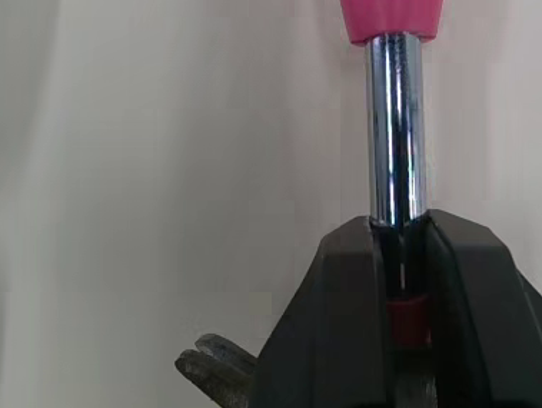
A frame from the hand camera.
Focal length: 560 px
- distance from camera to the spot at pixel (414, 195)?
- From the lens, the spot at pixel (414, 195) is about 95 mm away.
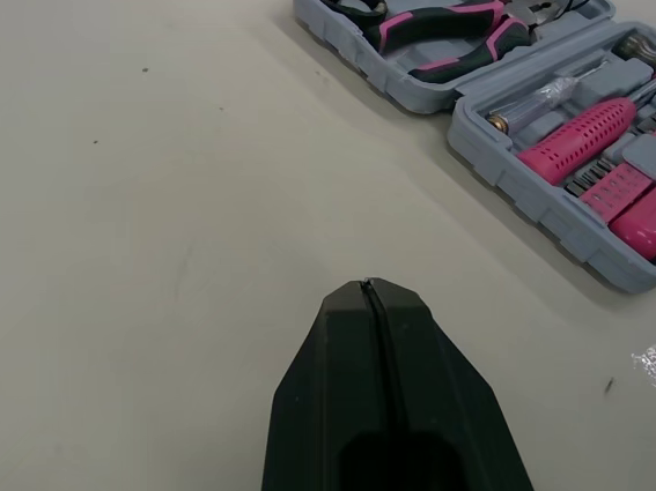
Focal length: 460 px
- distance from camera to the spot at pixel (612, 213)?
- From the lens, the spot at pixel (612, 213) is about 191 mm away.
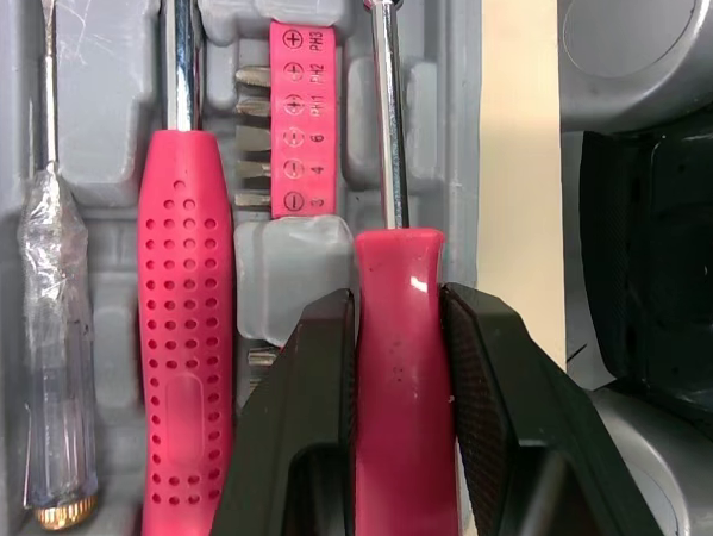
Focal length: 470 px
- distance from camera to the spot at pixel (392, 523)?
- From the lens, the spot at pixel (392, 523) is about 83 mm away.
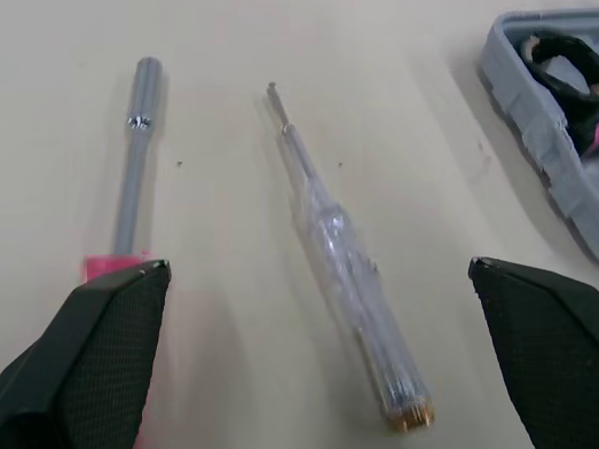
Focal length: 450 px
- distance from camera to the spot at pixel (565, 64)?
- From the lens, the spot at pixel (565, 64) is about 204 mm away.
